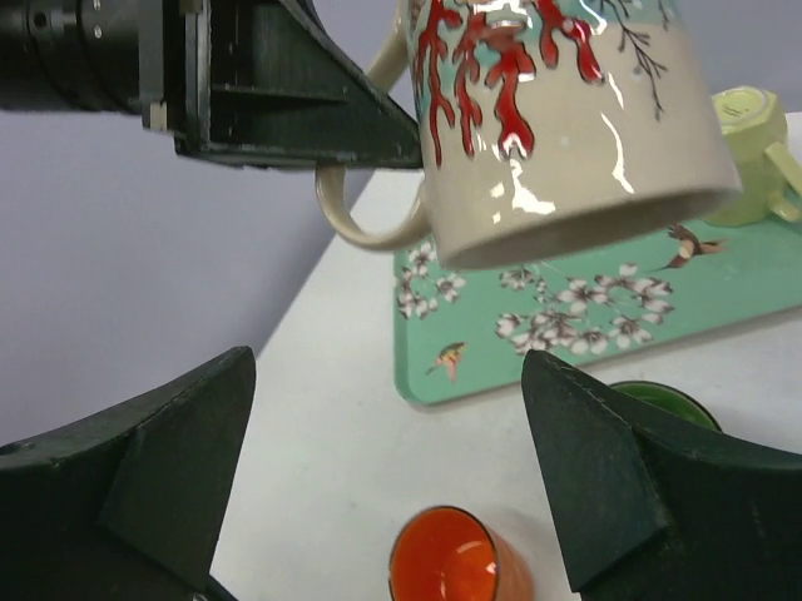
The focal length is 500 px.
lateral correction for the pale mug at (x=572, y=138): right
the pale mug at (x=572, y=138) forward separation from the jaw tips along the gripper's pointing direction (mm): 31
